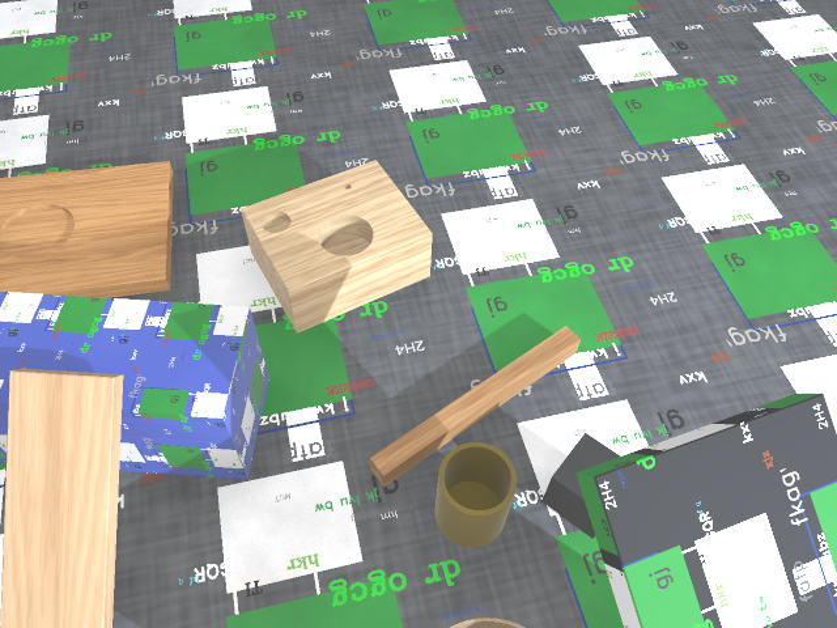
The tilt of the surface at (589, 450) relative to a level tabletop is 0°.
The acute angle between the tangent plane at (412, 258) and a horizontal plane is 90°.
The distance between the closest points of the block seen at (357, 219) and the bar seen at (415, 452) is 81mm.
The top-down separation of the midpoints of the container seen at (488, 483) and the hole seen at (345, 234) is 160mm.
